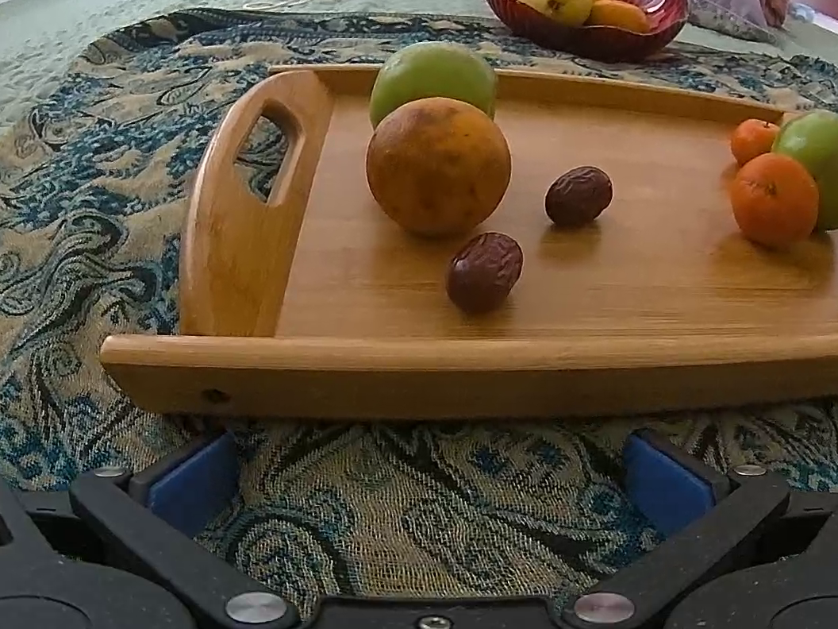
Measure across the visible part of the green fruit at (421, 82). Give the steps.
Physical size ≈ 5.3 cm
Opposite edges: (373, 87), (495, 75)
Apparent size = sqrt((495 - 373)^2 + (87 - 75)^2) = 123 px
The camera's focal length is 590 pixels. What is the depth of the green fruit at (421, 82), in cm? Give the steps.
Distance = focal length * physical size / apparent size = 590 * 5.3 / 123 = 25.4 cm
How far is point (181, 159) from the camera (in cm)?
26.9
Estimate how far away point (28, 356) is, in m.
0.154
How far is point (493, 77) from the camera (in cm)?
25.2
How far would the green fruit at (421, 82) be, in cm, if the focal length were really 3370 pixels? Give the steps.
Distance = focal length * physical size / apparent size = 3370 * 5.3 / 123 = 145.2 cm
